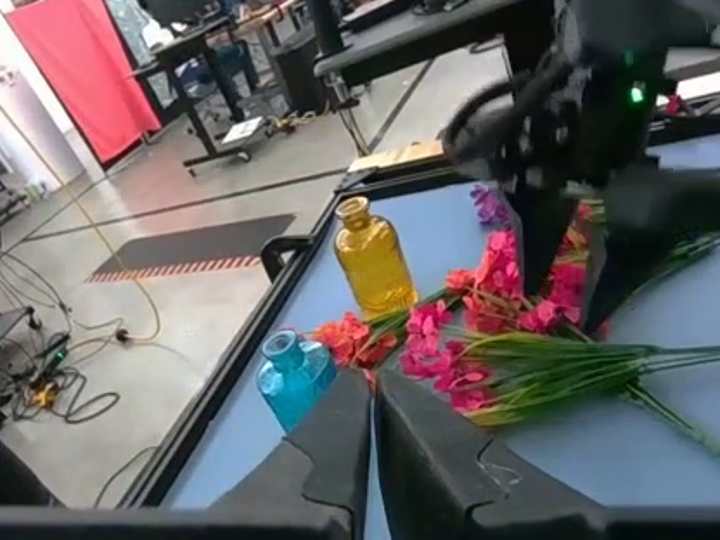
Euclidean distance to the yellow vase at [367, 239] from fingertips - 0.434 meters
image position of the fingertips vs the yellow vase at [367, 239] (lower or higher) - lower
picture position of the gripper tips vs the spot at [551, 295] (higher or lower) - lower
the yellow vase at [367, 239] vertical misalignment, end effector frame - 0.079 meters down
